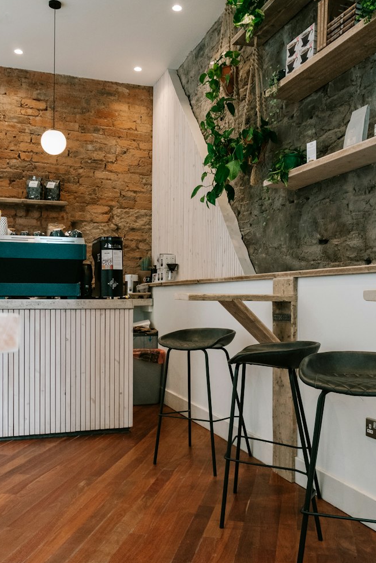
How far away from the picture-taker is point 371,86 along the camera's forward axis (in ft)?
9.86

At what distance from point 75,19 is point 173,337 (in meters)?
3.45

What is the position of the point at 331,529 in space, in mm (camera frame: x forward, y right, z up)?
(2337, 643, -1116)

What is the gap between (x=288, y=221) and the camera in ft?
12.4

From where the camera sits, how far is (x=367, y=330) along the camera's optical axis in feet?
8.09

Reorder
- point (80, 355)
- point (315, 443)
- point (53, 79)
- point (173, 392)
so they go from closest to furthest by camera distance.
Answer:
1. point (315, 443)
2. point (80, 355)
3. point (173, 392)
4. point (53, 79)

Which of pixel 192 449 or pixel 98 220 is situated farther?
pixel 98 220

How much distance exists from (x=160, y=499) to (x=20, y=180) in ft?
15.0

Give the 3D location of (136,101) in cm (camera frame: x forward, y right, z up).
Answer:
(665, -65, 227)

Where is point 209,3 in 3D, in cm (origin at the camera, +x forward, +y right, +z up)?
(478, 19, 249)

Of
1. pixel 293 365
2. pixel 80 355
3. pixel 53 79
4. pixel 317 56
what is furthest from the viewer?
pixel 53 79

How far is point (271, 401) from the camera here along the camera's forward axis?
3200 mm

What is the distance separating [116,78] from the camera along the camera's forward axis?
6452 mm

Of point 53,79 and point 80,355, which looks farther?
point 53,79

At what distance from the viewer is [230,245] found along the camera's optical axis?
440cm

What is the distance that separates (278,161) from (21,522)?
263cm

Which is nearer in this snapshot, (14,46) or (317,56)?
(317,56)

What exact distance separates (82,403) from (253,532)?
186 cm

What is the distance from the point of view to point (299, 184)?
137 inches

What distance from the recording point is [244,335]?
3.62 metres

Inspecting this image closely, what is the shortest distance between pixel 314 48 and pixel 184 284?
2207 mm

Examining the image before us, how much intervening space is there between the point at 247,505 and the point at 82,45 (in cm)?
493

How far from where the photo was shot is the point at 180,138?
5.66 meters
